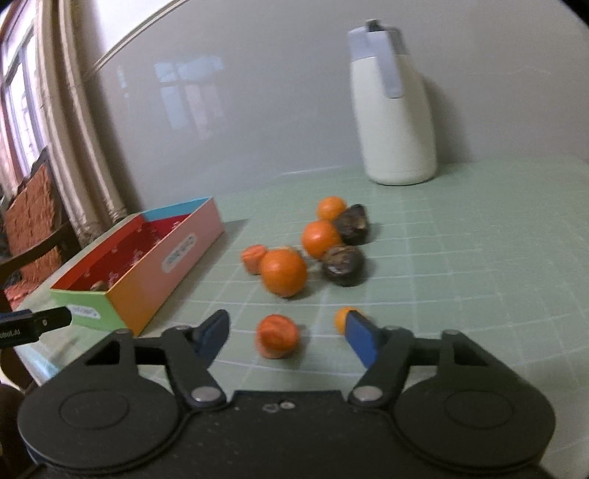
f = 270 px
(1) Let's figure out how wide the orange-red fruit at 283,268 is.
Solution: 3.9 cm
(2) What's the range from the camera to the box?
Solution: 25.7 cm
(3) Report the depth value at the white thermos jug.
Solution: 34.2 cm
(4) Based on this photo, what's the distance between the box at 144,260 and the small orange at 320,235?
Solution: 18.3 cm
